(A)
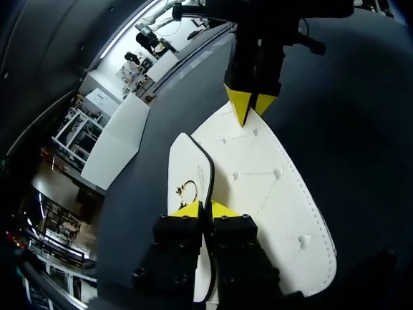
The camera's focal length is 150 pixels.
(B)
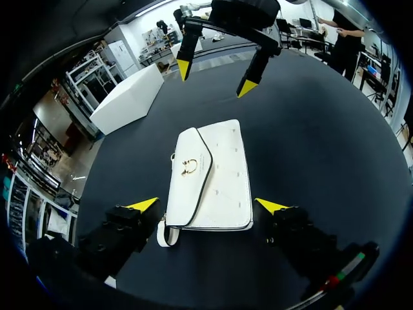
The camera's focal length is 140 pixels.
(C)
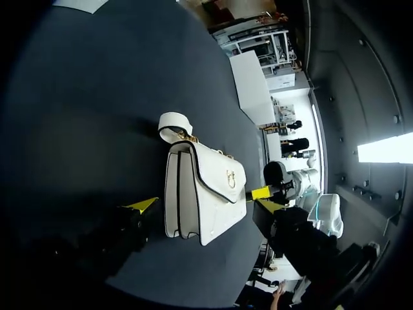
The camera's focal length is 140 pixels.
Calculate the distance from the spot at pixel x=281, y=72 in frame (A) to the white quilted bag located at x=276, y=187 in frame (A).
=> Roughly 237 millimetres
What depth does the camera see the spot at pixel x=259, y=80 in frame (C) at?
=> Roughly 527 millimetres
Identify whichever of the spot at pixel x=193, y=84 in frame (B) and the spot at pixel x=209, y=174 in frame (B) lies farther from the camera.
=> The spot at pixel x=193, y=84 in frame (B)
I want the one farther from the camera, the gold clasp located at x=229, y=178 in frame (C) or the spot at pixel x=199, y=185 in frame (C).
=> The gold clasp located at x=229, y=178 in frame (C)
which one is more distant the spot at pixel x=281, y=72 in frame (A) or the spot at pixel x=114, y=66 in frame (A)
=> The spot at pixel x=114, y=66 in frame (A)
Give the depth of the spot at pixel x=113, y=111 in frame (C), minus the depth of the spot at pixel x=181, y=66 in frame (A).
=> -902 millimetres
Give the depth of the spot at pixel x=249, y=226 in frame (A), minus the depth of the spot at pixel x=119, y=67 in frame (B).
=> -2981 millimetres
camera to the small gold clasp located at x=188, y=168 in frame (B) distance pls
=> Roughly 236 millimetres
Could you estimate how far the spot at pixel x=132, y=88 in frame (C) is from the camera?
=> Roughly 149 millimetres
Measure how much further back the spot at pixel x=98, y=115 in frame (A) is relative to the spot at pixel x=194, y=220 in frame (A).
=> Roughly 3498 millimetres
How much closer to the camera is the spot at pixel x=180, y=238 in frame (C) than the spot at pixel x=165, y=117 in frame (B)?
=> 279 millimetres
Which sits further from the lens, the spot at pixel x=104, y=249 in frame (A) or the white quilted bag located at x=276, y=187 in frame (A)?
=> The spot at pixel x=104, y=249 in frame (A)
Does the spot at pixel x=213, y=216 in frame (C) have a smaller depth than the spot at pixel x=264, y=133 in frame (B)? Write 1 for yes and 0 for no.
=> 1
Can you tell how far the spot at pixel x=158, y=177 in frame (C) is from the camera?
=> Roughly 178 millimetres
